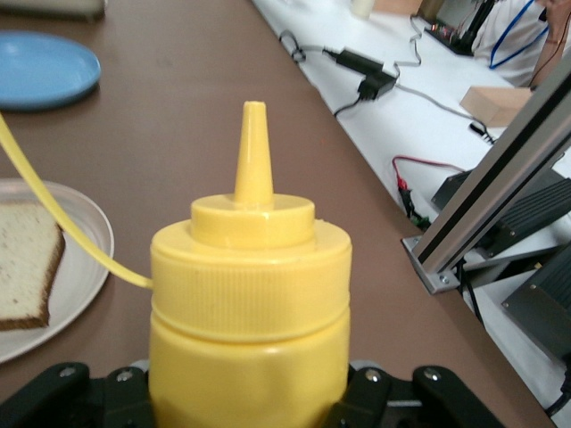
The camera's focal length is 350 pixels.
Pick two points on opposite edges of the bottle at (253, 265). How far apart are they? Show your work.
Actual size ≈ 5.1 cm
Opposite edges: (151, 263), (349, 267)
Apparent size = √((349 - 151)² + (267 - 263)²) = 198 px
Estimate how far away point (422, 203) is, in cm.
52.5
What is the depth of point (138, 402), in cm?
9.3
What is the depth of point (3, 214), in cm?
33.7
